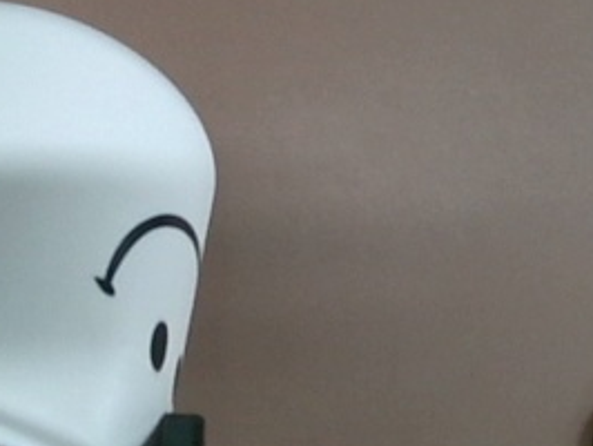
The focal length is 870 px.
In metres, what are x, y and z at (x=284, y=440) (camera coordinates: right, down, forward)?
(-0.009, 0.134, 0.546)

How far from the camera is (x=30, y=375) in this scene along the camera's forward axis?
12.1 cm

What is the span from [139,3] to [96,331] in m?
0.402

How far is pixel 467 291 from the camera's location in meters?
0.601

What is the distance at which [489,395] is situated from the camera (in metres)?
0.610

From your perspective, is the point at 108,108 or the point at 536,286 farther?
the point at 536,286

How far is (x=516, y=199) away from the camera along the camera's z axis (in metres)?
0.617

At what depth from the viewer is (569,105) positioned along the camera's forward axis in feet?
2.082

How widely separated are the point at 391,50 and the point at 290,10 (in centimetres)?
7.5

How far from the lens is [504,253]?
613 mm

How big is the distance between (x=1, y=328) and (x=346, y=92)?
0.457m

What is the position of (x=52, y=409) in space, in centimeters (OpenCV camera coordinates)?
(-3.5, 2.7, 12.2)

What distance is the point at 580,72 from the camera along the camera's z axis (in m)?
0.638

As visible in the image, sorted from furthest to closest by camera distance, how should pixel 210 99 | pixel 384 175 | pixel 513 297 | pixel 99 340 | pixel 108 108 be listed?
pixel 513 297 > pixel 384 175 > pixel 210 99 > pixel 108 108 > pixel 99 340

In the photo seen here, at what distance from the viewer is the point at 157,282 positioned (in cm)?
14.8

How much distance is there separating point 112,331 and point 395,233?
1.480 feet

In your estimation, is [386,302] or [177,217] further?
[386,302]

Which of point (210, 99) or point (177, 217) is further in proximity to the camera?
point (210, 99)

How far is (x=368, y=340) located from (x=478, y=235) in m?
0.107

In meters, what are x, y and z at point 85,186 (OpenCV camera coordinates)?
(-0.035, -0.006, 0.141)

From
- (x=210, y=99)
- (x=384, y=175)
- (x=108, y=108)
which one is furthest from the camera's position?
(x=384, y=175)

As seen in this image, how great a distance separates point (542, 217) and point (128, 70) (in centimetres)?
50.6

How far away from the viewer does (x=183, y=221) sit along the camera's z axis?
0.159m
